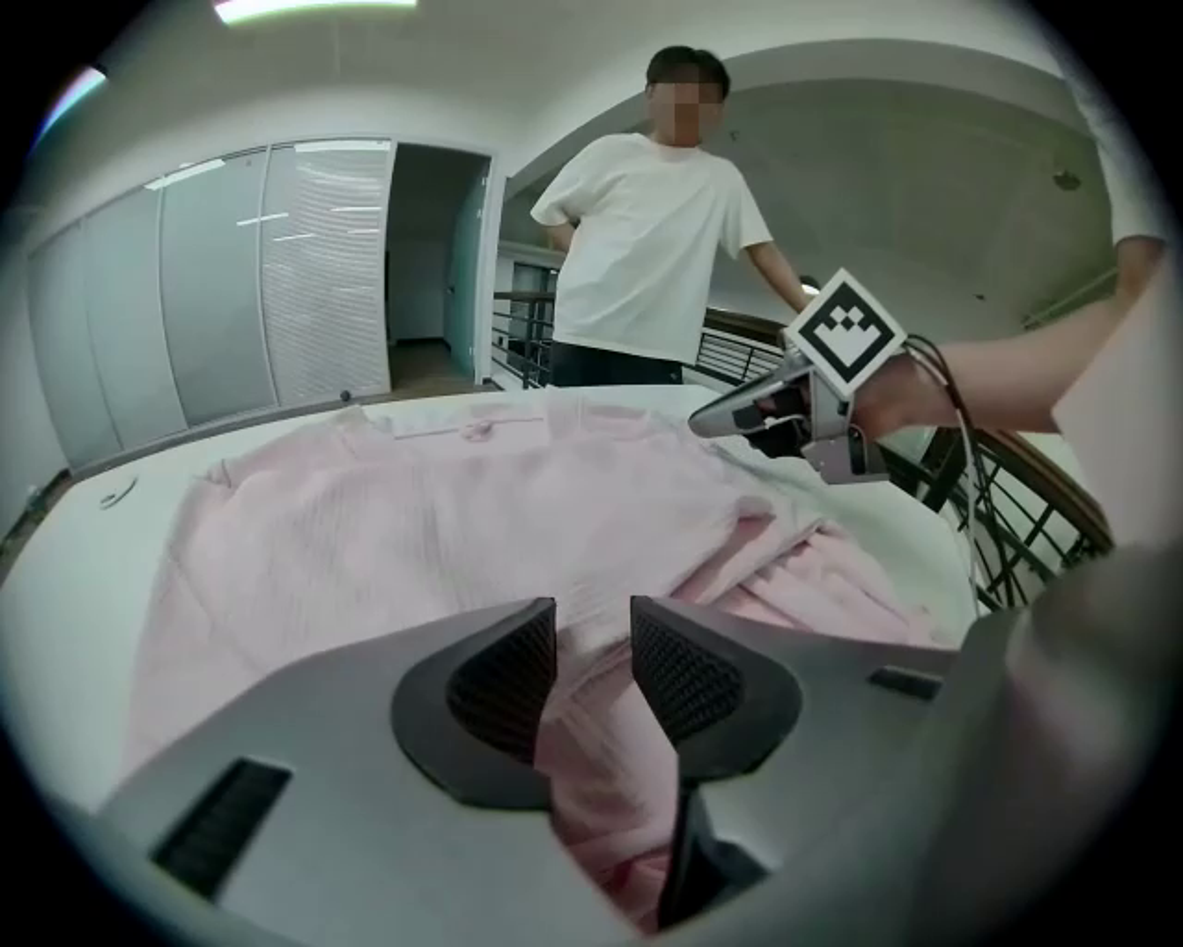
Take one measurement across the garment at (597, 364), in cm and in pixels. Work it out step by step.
Actual size: about 35.4 cm
Edges: (551, 364), (677, 364)
Size in the image = 677 - 551 = 126 px
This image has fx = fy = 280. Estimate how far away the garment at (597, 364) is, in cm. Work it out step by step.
Depth = focal length * actual size / size in the image = 280 * 35.4 / 126 = 78.7 cm
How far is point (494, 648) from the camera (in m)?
0.073
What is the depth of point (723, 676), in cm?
6.2
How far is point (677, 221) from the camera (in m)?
0.543
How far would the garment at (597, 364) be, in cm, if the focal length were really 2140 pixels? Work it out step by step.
Depth = focal length * actual size / size in the image = 2140 * 35.4 / 126 = 601.2 cm
